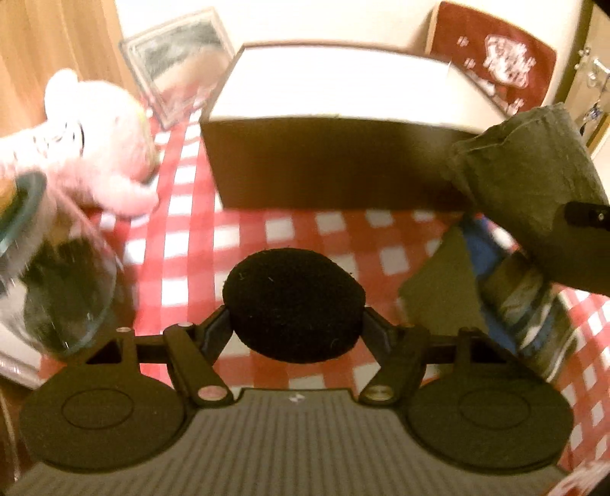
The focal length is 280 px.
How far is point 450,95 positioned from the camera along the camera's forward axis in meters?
0.37

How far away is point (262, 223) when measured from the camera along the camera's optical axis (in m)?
0.30

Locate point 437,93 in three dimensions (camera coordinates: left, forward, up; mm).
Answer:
(-244, 401, 258)

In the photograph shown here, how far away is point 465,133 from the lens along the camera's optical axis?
0.21 m

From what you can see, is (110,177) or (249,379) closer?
(249,379)

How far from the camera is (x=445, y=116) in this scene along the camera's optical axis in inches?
15.80

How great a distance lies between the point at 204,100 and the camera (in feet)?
1.48

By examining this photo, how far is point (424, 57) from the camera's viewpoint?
0.35 m

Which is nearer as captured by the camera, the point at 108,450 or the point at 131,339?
the point at 108,450

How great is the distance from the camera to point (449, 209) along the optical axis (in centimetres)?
30.0

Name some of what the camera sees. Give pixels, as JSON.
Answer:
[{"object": "glass jar", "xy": [57, 267]}]

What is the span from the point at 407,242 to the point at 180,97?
415mm

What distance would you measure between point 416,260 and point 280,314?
19.2 cm

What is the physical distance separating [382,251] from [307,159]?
11.8cm

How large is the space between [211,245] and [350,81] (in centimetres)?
33.7

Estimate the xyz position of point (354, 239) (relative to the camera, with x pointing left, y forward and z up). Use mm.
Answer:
(-59, 287, 3)

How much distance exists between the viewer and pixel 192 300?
251 mm

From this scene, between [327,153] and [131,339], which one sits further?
[327,153]
